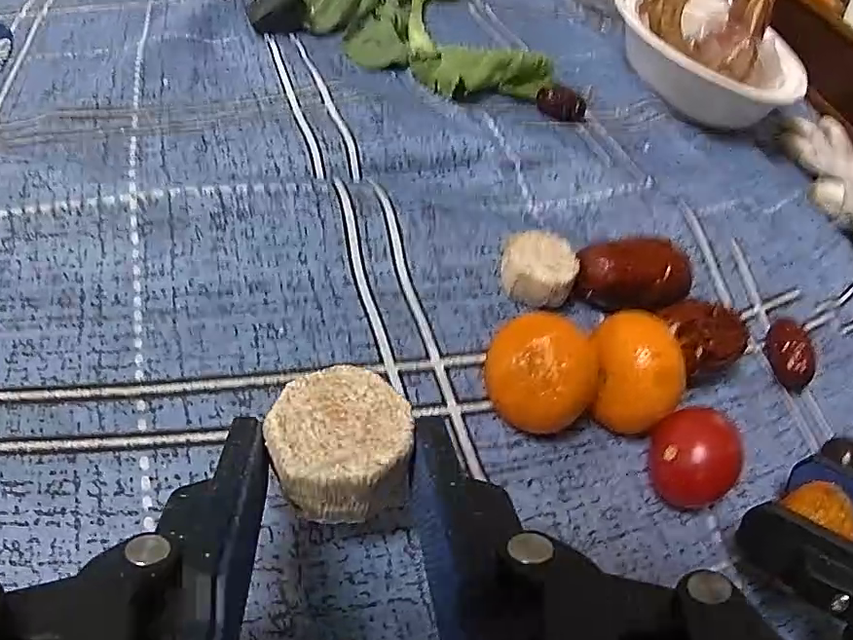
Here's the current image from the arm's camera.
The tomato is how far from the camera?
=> 0.137 m.
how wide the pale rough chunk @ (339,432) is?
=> 0.029 m.
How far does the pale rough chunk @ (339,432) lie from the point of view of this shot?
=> 0.115 m.
